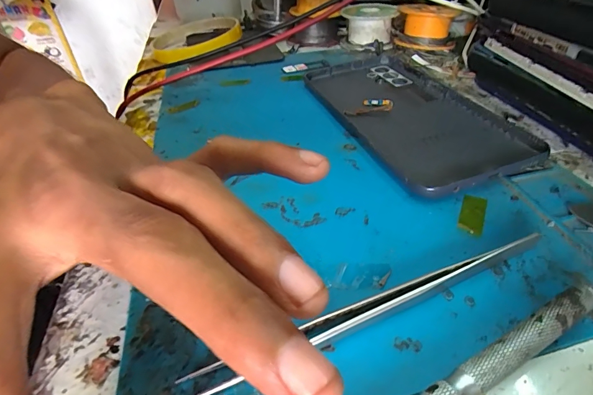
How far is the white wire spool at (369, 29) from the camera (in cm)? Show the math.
Edges: (340, 13), (399, 13)
Real span ≈ 5.3 cm
Apparent span = 399 - 340 = 59 px
Focal length ≈ 380 px
Depth = focal length × real span / apparent span = 380 × 5.3 / 59 = 34.1 cm
